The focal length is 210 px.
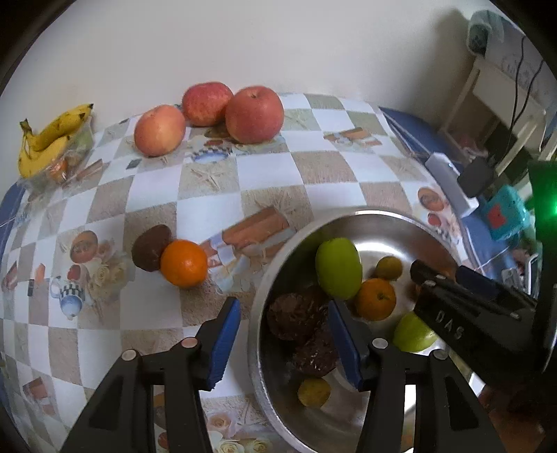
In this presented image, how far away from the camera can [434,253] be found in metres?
0.190

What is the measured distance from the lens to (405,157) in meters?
0.290

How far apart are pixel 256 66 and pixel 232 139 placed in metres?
0.174

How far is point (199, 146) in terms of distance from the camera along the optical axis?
0.251 meters

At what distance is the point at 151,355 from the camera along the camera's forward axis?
66 mm

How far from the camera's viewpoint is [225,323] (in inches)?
3.53

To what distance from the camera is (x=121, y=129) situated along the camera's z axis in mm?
270

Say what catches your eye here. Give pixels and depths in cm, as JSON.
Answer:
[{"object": "dark brown fruit", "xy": [291, 315], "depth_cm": 13.4}, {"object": "steel bowl", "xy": [259, 289], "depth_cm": 14.6}, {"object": "tabletop", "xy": [216, 209], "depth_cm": 20.1}]

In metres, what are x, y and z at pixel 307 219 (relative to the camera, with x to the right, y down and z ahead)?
(0.025, -0.025, 0.208)

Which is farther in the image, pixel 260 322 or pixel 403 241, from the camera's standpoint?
pixel 403 241

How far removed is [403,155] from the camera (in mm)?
293

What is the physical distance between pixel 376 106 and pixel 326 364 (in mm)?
451

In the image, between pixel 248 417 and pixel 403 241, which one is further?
pixel 403 241

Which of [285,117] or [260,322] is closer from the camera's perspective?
[260,322]

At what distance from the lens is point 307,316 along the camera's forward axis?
0.448ft

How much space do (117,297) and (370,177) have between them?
1.017 ft

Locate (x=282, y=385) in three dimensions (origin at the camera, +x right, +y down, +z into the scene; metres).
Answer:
(0.001, 0.103, 0.134)

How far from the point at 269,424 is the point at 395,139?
44.3cm
